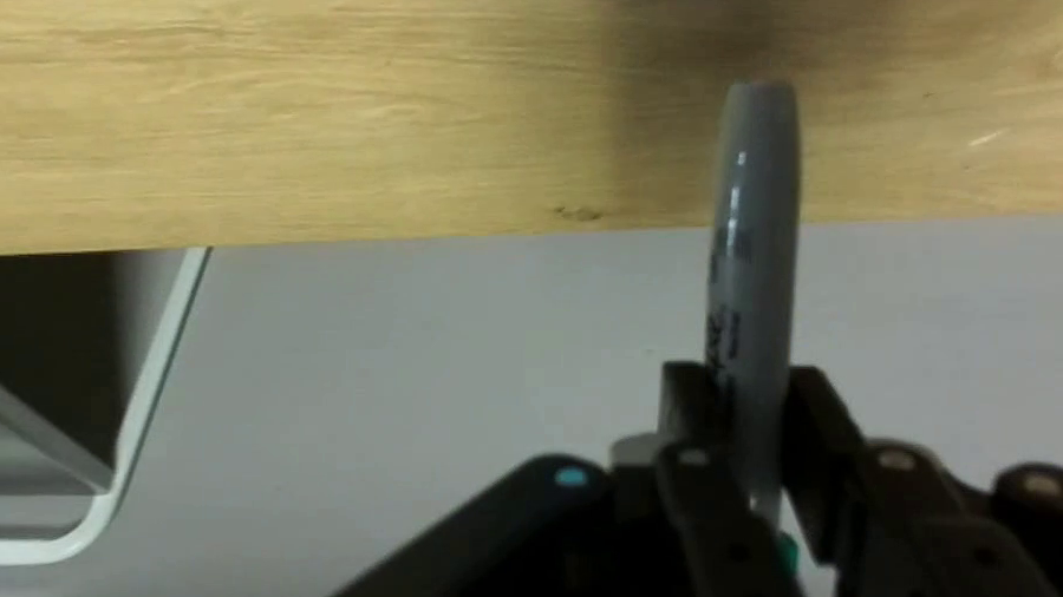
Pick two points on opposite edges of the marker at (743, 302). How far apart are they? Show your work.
Real size ≈ 1.5 cm
Opposite edges: (708, 300), (793, 305)
Apparent size = √((793 - 708)² + (305 - 300)²) = 85 px
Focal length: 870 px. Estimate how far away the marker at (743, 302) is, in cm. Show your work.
Depth = focal length · real size / apparent size = 870 · 1.5 / 85 = 15.4 cm
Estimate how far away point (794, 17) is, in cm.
34.6
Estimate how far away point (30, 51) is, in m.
0.376
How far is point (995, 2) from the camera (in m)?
0.339
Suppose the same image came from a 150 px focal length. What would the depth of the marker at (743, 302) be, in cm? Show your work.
Depth = focal length · real size / apparent size = 150 · 1.5 / 85 = 2.6 cm
